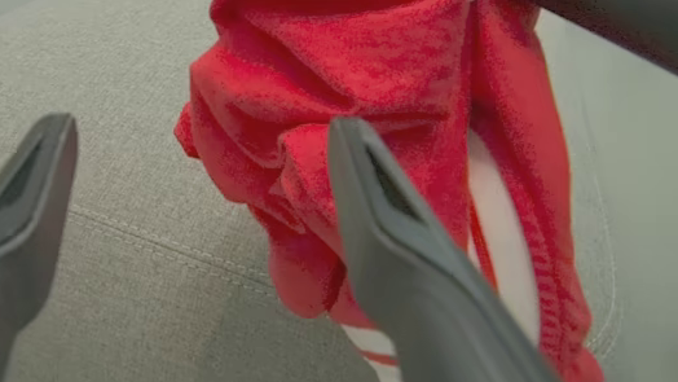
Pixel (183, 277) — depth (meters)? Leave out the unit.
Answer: 0.346
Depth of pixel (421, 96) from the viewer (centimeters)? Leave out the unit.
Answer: 16.4
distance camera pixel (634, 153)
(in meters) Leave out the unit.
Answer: 1.278
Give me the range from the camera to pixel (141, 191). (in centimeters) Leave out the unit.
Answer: 36.2
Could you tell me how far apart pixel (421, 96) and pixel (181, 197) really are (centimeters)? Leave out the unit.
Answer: 22.9
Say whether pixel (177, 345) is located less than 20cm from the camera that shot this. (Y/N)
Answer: N
